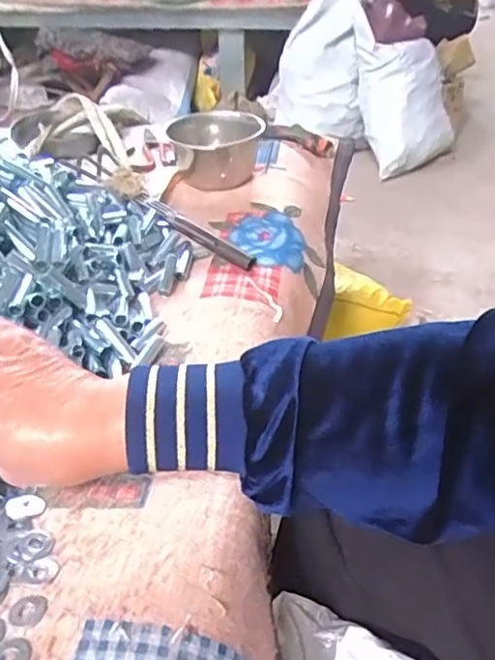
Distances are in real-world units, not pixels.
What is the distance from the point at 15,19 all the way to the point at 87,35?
0.258 meters

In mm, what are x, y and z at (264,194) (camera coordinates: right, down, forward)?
(20, -160, 743)

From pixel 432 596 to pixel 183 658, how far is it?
0.539 feet

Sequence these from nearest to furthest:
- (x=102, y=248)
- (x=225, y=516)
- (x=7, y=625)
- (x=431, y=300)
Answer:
(x=7, y=625), (x=225, y=516), (x=102, y=248), (x=431, y=300)

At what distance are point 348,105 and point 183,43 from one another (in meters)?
0.683

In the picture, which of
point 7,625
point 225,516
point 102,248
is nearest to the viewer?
point 7,625

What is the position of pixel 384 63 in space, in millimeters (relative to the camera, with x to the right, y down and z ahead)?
(451, -880, 2070)

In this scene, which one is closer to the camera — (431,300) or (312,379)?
(312,379)

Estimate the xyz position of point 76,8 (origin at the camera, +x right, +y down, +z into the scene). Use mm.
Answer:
(-629, -1187, 2313)

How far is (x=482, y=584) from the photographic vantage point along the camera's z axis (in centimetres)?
35.6

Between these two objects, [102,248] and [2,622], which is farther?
[102,248]

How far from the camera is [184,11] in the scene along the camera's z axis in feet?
7.514

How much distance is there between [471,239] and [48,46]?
5.140 ft

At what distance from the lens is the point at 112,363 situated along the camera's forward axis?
1.622 ft

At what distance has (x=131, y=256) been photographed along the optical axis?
58.5 centimetres

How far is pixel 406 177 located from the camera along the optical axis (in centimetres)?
214.0

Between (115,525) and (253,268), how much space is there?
310mm

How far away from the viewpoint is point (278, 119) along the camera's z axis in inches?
94.69

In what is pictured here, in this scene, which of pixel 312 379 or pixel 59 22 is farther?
pixel 59 22

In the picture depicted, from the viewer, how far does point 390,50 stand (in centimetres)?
205.6

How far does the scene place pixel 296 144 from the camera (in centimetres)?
88.5

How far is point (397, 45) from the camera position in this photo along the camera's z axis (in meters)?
2.048

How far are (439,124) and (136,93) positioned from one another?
1.091 m
